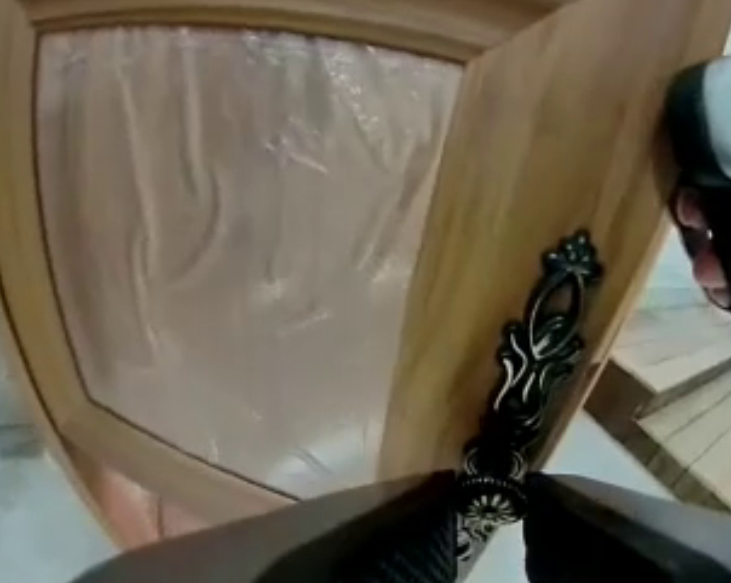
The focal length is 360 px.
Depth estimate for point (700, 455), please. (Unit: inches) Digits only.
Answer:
23.9
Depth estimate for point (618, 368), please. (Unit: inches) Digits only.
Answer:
30.5
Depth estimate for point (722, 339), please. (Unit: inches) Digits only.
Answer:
39.5
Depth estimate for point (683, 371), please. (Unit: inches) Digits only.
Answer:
29.9
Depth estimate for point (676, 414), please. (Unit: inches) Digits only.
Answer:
29.0
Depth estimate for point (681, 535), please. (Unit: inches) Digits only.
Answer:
1.7
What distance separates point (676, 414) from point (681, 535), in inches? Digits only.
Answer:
42.6
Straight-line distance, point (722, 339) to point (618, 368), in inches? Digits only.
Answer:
31.4
